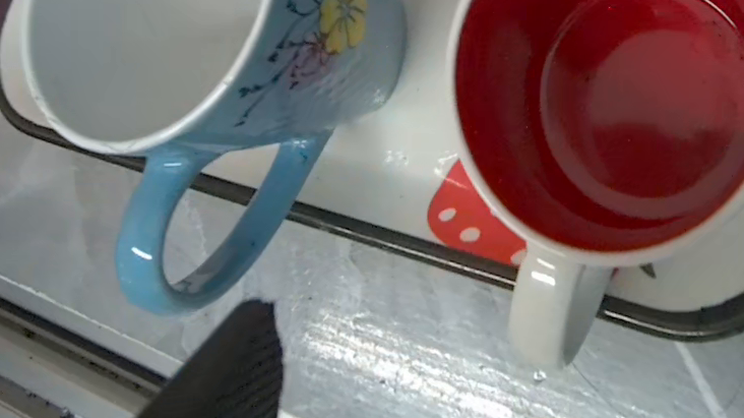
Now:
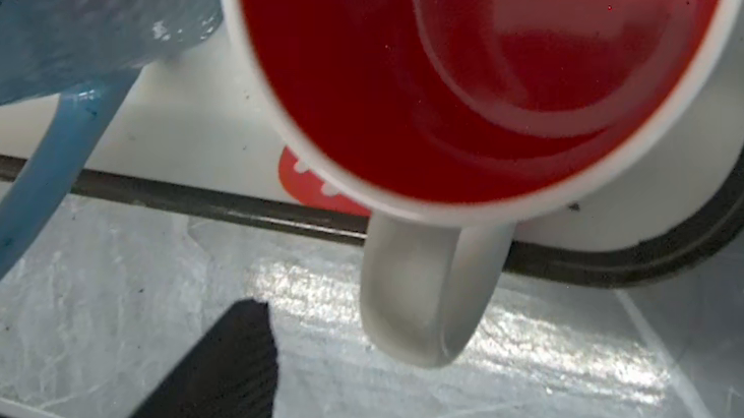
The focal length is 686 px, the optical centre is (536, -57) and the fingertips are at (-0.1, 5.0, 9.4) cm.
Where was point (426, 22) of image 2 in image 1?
[548, 115]
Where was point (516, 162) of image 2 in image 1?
[614, 228]
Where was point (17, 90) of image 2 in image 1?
[264, 138]
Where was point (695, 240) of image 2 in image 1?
out of view
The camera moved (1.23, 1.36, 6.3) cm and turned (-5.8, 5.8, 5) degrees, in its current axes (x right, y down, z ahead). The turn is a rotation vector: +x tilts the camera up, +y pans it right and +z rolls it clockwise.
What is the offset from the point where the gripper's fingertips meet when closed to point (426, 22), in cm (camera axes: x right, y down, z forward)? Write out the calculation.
Match in image 1: (548, 115)
Lens distortion: small
Without the rotation = (548, 115) rotated by (5.8, -5.8, -5) degrees = (491, 44)
Parallax in x = 491 - 426 = 65 px
Pixels from centre = 491 - 536 = -45 px
Depth = (focal length * move right - pixels from centre * move ahead) / parallax = (686 * 1.23 - (-45) * 6.3) / 65 = (843.78 - (-283.5)) / 65 = 1127.28 / 65 = 17.3 cm
Right of the camera = (x - centre x) * depth / focal length = (426 - 536) * 17.3 / 686 = -2.8 cm
Down from the camera = (y - centre y) * depth / focal length = (22 - (-57)) * 17.3 / 686 = 2.0 cm
Offset = (right, down, depth) - fingertips = (-2.8, 2.0, 17.3) - (-0.1, 5.0, 9.4) = (-2.7, -3.0, 7.9) cm
If I closed now, would that point be between the fingertips? no
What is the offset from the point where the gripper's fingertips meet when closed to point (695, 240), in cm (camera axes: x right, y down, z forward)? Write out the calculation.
Match in image 1: out of view, so can't triangulate
Depth by eye ≈ 15.2 cm
Right of the camera ≈ 3.5 cm
Down from the camera ≈ 6.2 cm
Offset = (right, down, depth) - fingertips = (3.5, 6.2, 15.2) - (-0.1, 5.0, 9.4) = (3.6, 1.2, 5.8) cm
If I closed now, would that point be between the fingertips? no
